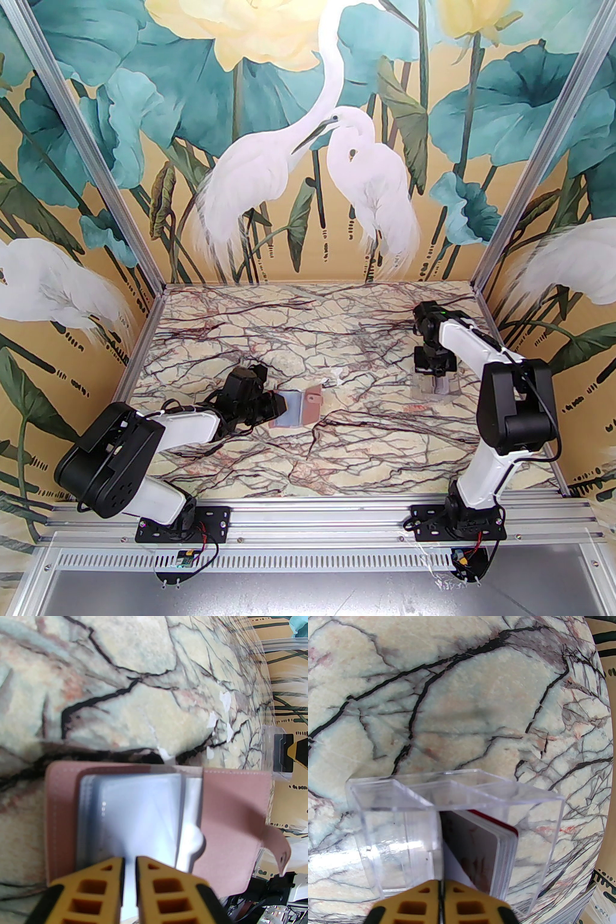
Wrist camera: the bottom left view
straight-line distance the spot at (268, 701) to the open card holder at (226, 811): 0.48 metres
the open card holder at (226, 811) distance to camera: 0.13 metres
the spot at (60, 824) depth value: 0.07 metres
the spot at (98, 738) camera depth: 0.09 metres
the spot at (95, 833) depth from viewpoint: 0.07 metres
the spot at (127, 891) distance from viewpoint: 0.09 metres
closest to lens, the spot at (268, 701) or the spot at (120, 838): the spot at (120, 838)
